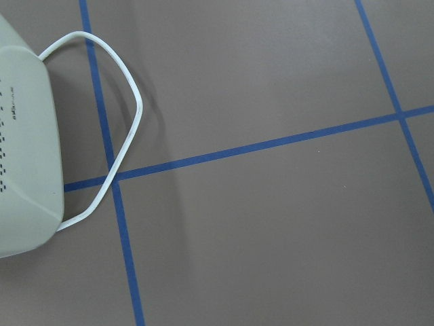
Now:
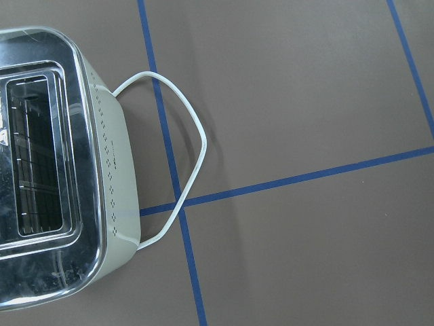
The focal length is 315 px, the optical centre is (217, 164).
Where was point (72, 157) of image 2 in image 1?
out of view
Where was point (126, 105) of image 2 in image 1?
[55, 69]
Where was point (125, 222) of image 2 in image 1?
[29, 185]
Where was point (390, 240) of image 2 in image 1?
[350, 215]
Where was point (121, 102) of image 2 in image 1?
[48, 65]
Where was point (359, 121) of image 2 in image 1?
[313, 87]
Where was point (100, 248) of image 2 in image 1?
out of view
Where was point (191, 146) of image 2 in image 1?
[128, 113]
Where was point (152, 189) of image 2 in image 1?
[81, 161]
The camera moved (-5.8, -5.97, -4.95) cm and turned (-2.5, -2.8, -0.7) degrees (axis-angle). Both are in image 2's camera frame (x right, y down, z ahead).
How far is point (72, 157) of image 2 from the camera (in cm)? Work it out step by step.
Same point in image 1: out of view, so can't triangulate
Estimated depth ≈ 27.5 cm
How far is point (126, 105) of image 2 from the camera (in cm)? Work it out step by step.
Same point in image 1: (55, 69)
Lens distortion: small
With the camera's turn undone = (55, 69) rotated by (2.5, 2.8, 0.7) degrees = (73, 54)
Disparity in x = 73 - 126 = -53 px
Pixels from centre = 73 - 217 = -144 px
Depth = (focal length * move right - pixels from centre * move ahead) / disparity = (315 * (-5.8) - (-144) * (-4.95)) / (-53) = (-1827 - 712.8) / (-53) = -2539.8 / (-53) = 47.9 cm
